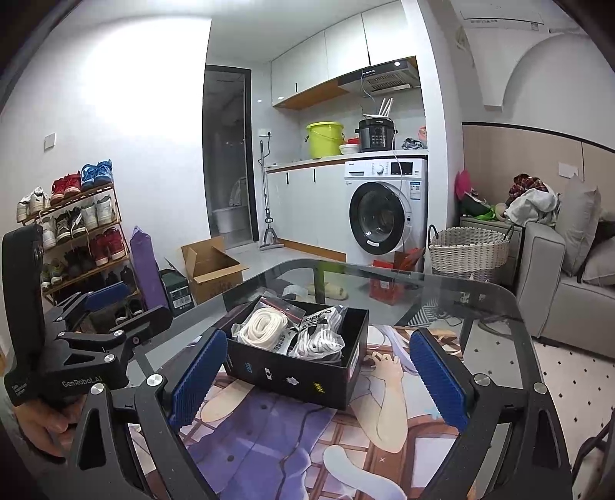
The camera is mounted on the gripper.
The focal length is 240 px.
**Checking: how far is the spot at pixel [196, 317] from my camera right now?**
45.3 centimeters

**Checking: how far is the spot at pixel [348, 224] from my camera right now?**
179.4 centimeters

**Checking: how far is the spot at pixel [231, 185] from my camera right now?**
231.8 centimeters

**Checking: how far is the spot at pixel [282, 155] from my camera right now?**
253.2 centimeters

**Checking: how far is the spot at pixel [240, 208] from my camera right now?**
247.3 centimeters

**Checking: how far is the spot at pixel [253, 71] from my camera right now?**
196.2 centimeters

